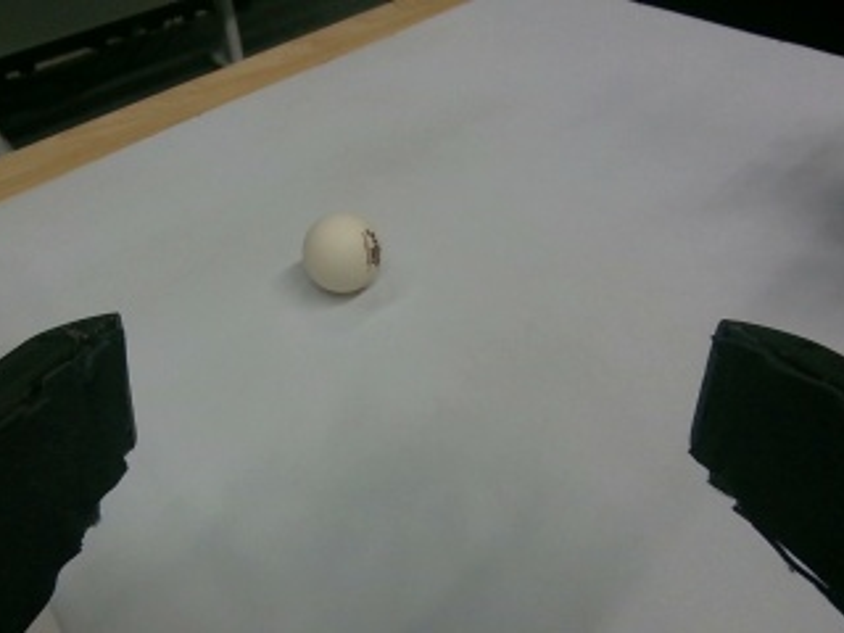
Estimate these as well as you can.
(1) Planning a pinch grasp on the white ball: how wide is it (inches)? Just the number.
Solution: 1.5
(2) Work out how far the white ball is from the camera's viewpoint. Use inches. Just the number.
Solution: 10.7
